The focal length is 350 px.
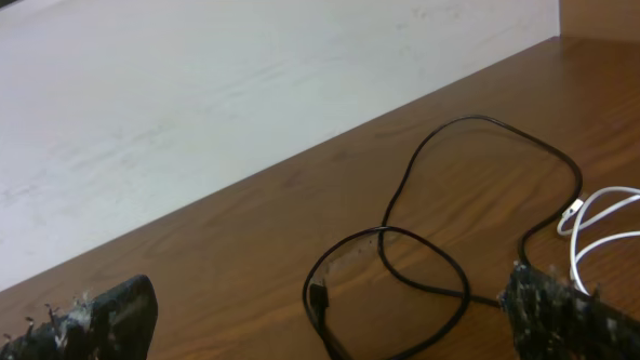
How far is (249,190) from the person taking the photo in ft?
1.88

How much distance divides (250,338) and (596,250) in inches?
11.62

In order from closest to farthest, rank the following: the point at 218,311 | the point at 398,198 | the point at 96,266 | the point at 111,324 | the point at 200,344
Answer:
the point at 111,324
the point at 200,344
the point at 218,311
the point at 398,198
the point at 96,266

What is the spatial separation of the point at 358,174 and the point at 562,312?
16.41 inches

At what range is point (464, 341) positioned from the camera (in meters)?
0.25

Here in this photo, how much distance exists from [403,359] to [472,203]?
0.578 feet

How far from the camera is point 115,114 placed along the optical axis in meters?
0.53

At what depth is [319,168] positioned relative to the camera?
0.55m

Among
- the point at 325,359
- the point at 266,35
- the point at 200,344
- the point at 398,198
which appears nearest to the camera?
the point at 325,359

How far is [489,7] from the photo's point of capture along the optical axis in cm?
57.0

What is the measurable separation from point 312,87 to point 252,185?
7.46 inches

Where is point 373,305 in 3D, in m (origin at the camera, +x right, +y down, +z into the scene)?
(0.046, 0.108, 0.301)

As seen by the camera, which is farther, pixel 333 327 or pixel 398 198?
pixel 398 198

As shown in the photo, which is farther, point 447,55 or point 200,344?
point 447,55

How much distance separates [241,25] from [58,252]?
500 mm

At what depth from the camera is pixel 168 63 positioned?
1.684ft

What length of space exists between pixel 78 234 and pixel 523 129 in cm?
70.4

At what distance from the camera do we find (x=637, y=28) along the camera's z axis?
0.49m

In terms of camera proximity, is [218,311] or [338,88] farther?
[338,88]

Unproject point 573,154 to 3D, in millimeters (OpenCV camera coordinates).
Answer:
(261, -27, 358)

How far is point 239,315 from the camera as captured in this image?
0.35 meters

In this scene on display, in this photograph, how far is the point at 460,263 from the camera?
30.3 centimetres

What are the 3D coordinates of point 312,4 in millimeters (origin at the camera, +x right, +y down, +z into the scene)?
(-10, -260, 518)
